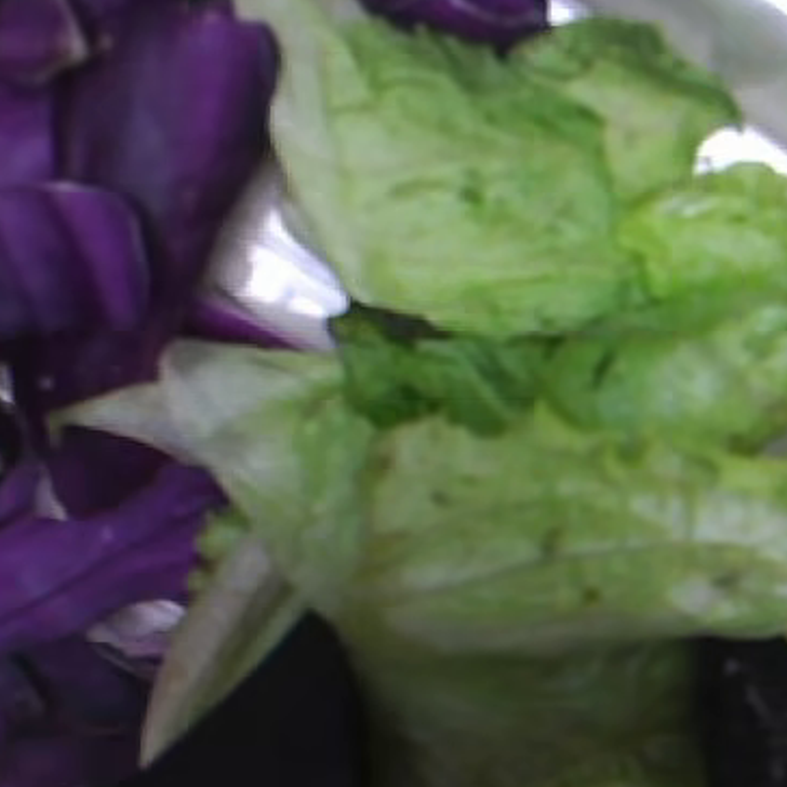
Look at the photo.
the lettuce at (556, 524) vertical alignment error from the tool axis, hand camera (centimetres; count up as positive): +3.2
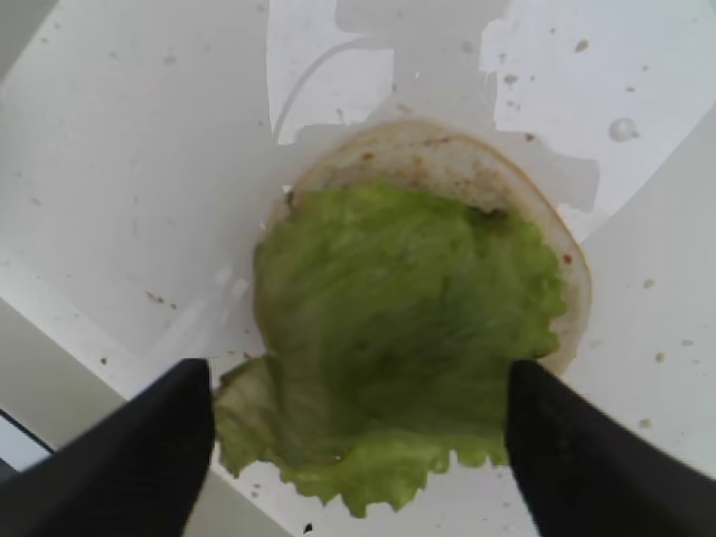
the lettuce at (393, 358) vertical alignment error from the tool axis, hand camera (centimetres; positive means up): +0.7
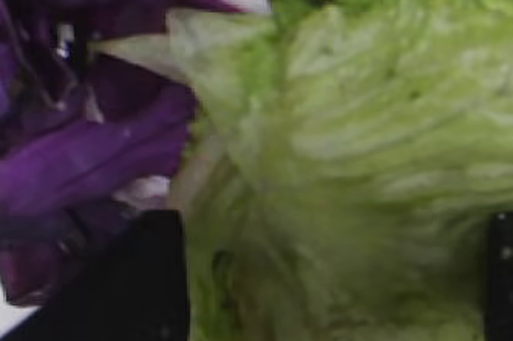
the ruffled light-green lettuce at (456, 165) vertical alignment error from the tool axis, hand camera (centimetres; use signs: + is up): +1.8
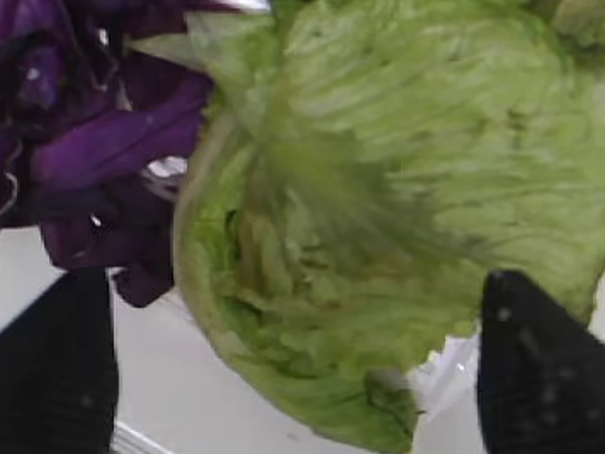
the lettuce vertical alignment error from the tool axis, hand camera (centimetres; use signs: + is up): +0.8
